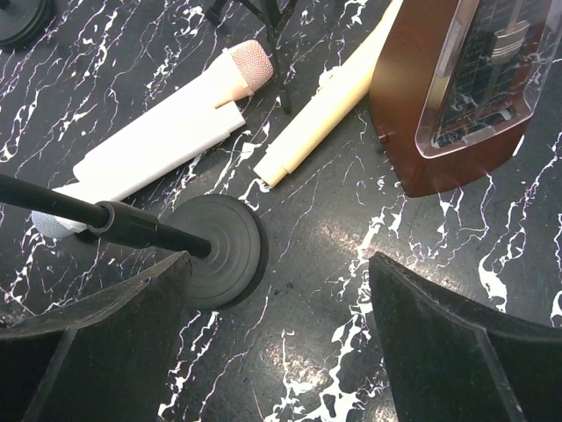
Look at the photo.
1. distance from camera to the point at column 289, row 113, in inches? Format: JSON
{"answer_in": 13.6}
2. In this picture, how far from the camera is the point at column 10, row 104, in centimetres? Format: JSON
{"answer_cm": 44.6}
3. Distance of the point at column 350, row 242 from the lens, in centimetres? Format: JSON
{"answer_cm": 30.1}
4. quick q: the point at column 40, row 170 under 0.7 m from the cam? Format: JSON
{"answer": true}
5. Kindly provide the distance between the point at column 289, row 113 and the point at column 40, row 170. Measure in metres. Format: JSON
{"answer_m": 0.306}
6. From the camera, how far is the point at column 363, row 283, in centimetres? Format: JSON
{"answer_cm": 29.1}
